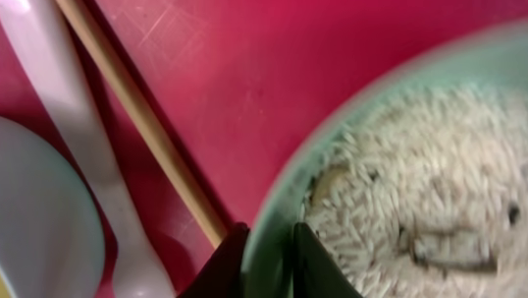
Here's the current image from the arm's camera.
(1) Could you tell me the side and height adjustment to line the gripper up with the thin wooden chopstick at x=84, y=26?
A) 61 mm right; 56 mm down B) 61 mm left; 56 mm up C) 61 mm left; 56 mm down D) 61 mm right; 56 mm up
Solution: B)
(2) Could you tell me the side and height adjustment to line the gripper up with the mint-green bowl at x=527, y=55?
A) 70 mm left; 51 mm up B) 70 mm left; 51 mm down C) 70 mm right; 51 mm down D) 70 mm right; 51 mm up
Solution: D)
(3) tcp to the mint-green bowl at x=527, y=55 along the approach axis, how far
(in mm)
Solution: 14 mm
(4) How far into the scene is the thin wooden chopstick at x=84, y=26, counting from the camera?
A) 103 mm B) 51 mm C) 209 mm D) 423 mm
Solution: A)
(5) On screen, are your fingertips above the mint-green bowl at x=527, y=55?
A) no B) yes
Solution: A)
